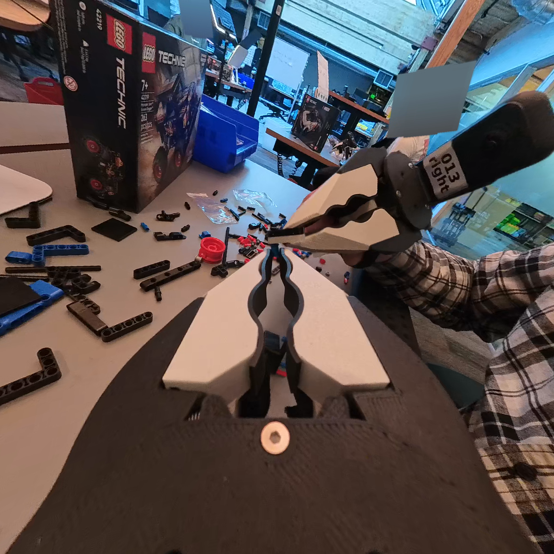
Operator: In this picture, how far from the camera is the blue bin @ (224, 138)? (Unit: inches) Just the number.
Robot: 19.1
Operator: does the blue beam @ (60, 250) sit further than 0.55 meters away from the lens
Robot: no
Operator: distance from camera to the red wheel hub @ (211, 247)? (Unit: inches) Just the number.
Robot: 11.7
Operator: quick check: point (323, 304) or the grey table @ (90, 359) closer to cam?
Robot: point (323, 304)
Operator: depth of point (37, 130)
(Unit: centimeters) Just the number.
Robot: 37.7
